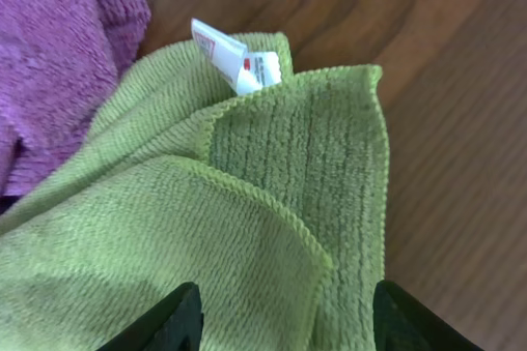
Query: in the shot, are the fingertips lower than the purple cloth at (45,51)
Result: yes
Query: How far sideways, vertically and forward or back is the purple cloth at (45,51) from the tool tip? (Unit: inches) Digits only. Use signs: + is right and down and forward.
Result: [-3.4, -2.6, 2.2]
